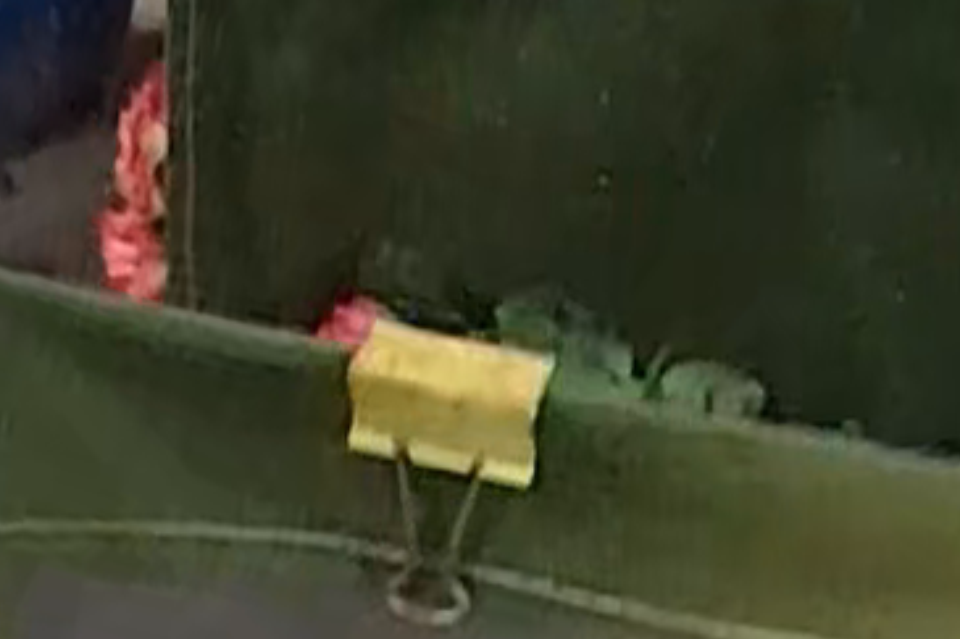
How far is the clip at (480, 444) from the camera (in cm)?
33.0
